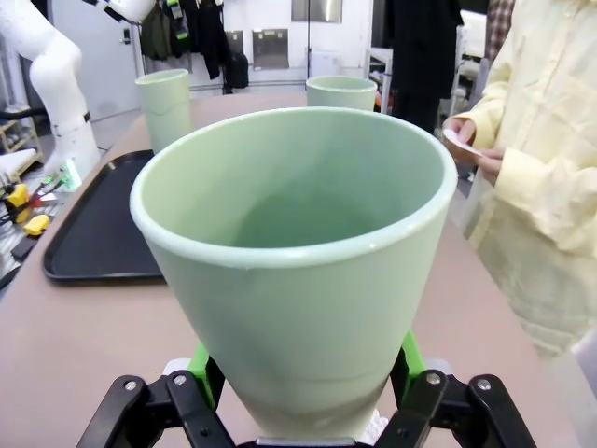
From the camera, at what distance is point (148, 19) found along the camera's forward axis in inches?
116.97

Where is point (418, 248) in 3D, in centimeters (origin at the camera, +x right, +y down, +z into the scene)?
(2.4, 0.3, 6.7)

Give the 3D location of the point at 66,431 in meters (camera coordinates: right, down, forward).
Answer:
(-0.195, 0.164, 0.197)

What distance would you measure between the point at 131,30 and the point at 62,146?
3.557 m

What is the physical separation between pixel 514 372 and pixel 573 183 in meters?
0.284

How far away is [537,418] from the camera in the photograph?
0.668 feet

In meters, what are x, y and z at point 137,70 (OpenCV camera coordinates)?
(-1.993, -2.011, 3.453)

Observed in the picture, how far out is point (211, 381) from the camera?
106 mm

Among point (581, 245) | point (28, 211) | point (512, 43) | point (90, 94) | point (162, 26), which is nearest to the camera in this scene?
point (581, 245)

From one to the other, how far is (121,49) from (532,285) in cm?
443.9

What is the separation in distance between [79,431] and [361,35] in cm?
444.4

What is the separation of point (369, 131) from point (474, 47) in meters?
3.275

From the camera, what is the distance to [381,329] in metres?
0.077

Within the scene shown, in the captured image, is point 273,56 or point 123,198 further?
point 273,56

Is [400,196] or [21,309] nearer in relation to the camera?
[400,196]

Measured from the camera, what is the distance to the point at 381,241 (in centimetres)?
6.1

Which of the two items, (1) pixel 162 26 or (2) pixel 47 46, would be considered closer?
(2) pixel 47 46

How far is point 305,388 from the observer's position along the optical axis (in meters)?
0.087

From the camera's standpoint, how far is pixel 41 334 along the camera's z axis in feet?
0.890

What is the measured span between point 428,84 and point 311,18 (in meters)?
2.349

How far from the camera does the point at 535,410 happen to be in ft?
0.691

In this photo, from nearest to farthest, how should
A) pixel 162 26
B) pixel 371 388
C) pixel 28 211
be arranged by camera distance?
pixel 371 388 < pixel 28 211 < pixel 162 26

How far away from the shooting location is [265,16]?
11.059ft
